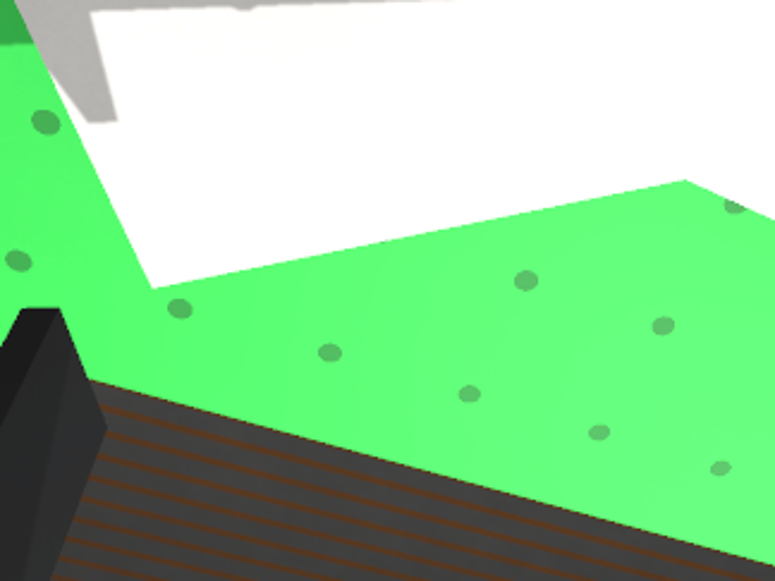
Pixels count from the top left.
Say whether pixel (238, 295) is left of the gripper. Answer yes or no.
Answer:
yes
how much further forward from the jaw tips to pixel (238, 295)
Tell me briefly.
Answer:
Estimated 0.036 m.
